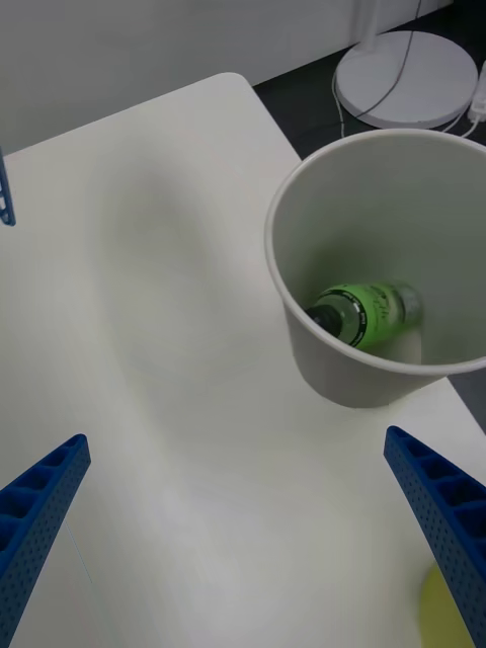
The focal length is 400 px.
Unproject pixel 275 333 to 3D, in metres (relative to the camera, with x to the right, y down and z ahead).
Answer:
(0.047, 0.008, 0.512)

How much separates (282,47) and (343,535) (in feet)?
6.190

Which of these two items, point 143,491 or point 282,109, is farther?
point 282,109

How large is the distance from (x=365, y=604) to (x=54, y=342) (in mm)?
476

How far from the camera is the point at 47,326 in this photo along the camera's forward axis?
54.8 centimetres

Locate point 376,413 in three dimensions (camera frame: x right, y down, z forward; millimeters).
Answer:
(159, 100, 459)

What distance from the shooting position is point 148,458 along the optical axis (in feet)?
1.525

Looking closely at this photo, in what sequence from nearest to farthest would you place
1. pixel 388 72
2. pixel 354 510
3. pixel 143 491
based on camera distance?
1. pixel 354 510
2. pixel 143 491
3. pixel 388 72

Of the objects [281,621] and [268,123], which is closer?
[281,621]

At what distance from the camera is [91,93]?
1458 millimetres

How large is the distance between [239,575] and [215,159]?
1.898ft

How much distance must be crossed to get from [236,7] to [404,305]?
1.552 metres

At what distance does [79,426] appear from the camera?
487 millimetres

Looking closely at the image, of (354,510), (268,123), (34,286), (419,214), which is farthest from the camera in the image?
(268,123)

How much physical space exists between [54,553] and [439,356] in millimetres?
466

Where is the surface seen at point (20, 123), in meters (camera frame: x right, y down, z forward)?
(-0.793, -0.743, 1.429)

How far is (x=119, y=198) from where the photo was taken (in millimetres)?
629

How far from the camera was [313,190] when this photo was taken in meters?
0.344

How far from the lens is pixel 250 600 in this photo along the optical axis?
39.9cm

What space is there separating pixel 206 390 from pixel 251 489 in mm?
127

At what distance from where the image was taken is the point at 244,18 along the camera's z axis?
4.882ft

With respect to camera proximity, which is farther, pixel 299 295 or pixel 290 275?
pixel 299 295

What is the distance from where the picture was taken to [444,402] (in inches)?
17.94
